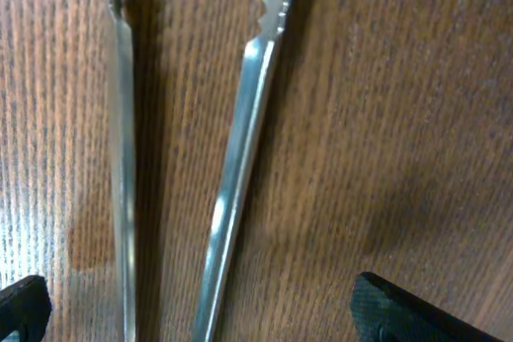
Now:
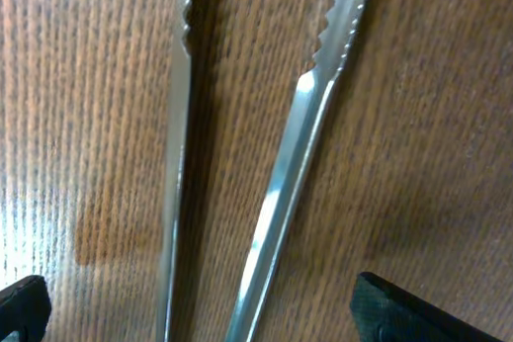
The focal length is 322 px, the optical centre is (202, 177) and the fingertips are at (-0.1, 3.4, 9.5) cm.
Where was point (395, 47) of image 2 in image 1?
[343, 9]
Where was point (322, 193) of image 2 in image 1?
[281, 166]
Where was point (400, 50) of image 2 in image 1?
[349, 12]
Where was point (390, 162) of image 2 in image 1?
[348, 130]
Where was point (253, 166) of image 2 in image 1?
[207, 141]
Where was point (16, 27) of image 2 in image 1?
out of view
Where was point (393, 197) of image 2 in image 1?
[354, 167]
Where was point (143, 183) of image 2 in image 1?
[95, 164]
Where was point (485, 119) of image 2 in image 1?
[441, 80]
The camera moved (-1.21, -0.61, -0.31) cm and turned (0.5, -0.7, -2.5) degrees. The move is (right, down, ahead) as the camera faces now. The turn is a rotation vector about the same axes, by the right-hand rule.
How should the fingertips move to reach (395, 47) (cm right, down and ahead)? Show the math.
Same point in image 1: (343, 9)
Lens distortion: small
With the camera's turn undone = (343, 9) rotated by (-0.5, 0.7, 2.5) degrees = (354, 18)
Parallax in x = 354 − 395 = -41 px
Pixels from centre = 354 − 202 = 152 px
Depth = (focal length × move right − pixels from centre × move ahead) / parallax = (322 × (-1.21) − 152 × (-0.31)) / (-41) = (-389.62 − (-47.12)) / (-41) = -342.5 / (-41) = 8.4 cm
Right of the camera = (x − centre x) × depth / focal length = (395 − 202) × 8.4 / 322 = 5.0 cm
Down from the camera = (y − centre y) × depth / focal length = (47 − 177) × 8.4 / 322 = -3.4 cm
From the fingertips = (right, down, depth) − fingertips = (5.0, -3.4, 8.4) − (-0.1, 3.4, 9.5) = (5.1, -6.8, -1.1) cm
Between the fingers? no
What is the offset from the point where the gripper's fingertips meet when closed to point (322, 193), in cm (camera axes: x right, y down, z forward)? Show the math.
Same point in image 1: (281, 166)
Lens distortion: small
With the camera's turn undone = (281, 166) rotated by (-0.5, 0.7, 2.5) degrees = (286, 172)
Parallax in x = 286 − 322 = -36 px
Pixels from centre = 286 − 202 = 84 px
Depth = (focal length × move right − pixels from centre × move ahead) / parallax = (322 × (-1.21) − 84 × (-0.31)) / (-36) = (-389.62 − (-26.04)) / (-36) = -363.58 / (-36) = 10.1 cm
Right of the camera = (x − centre x) × depth / focal length = (322 − 202) × 10.1 / 322 = 3.8 cm
Down from the camera = (y − centre y) × depth / focal length = (193 − 177) × 10.1 / 322 = 0.5 cm
From the fingertips = (right, down, depth) − fingertips = (3.8, 0.5, 10.1) − (-0.1, 3.4, 9.5) = (3.9, -2.9, 0.6) cm
Between the fingers? no
